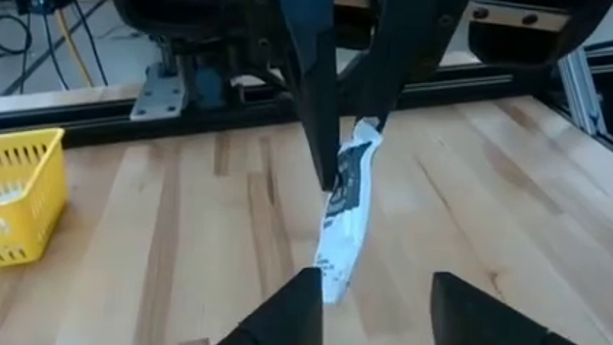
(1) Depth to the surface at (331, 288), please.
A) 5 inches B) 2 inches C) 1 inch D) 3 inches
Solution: A
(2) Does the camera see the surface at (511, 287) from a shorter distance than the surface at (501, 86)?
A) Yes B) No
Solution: A
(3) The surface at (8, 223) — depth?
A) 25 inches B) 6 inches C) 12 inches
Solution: C
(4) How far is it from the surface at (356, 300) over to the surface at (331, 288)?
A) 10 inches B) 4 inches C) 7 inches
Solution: C
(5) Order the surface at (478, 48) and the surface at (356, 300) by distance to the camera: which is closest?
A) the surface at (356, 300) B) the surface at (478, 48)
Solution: B
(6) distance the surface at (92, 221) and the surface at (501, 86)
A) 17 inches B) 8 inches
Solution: A
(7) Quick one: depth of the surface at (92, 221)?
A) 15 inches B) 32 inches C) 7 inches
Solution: A
